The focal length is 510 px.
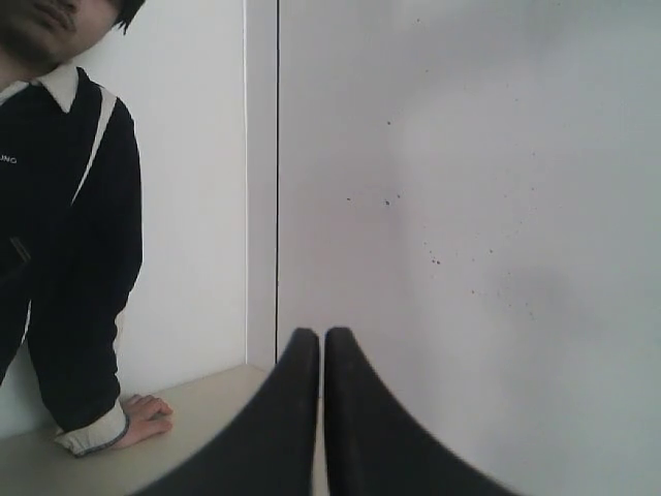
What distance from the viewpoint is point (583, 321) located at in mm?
649

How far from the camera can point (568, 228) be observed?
0.652 metres

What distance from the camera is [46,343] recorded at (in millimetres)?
819

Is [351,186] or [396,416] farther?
[351,186]

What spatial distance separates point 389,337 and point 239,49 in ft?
2.344

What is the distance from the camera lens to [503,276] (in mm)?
726

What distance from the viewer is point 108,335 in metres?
0.866

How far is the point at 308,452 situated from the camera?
7.1 centimetres

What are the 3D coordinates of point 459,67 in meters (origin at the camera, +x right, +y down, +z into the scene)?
(0.191, -0.234, 0.753)

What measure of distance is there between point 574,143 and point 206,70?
762 millimetres

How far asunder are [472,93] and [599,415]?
0.459 metres

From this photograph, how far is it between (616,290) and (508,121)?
256 millimetres

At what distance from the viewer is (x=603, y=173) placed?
24.25 inches

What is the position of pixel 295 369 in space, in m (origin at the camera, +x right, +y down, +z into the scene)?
(-0.006, 0.027, 0.095)

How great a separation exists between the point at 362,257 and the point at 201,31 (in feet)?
1.922

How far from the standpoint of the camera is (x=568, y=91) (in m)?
0.639

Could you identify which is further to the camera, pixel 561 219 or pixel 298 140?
pixel 298 140

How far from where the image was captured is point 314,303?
1040 mm

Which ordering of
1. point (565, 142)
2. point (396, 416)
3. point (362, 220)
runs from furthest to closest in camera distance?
point (362, 220)
point (565, 142)
point (396, 416)

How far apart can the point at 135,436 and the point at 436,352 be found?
1.809 feet

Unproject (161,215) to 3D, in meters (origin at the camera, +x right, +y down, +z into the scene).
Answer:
(-0.339, -0.023, 1.031)

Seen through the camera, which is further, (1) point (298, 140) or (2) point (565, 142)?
(1) point (298, 140)

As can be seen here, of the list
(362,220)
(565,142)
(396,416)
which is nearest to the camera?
(396,416)
